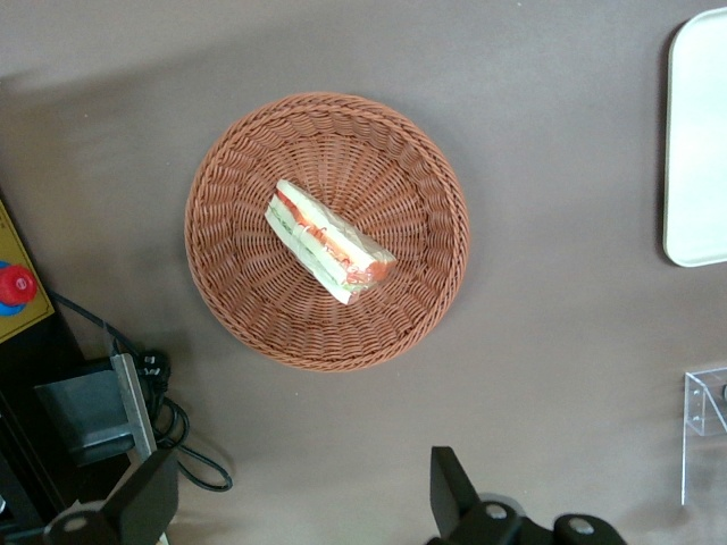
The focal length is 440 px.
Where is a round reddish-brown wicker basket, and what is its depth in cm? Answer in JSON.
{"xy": [227, 285], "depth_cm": 49.0}
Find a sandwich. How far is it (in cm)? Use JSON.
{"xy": [329, 243], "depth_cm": 40.8}
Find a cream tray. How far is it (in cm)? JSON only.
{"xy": [700, 170], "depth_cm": 48.3}
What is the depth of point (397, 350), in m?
0.490
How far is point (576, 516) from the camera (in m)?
0.099
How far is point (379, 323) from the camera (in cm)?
51.1
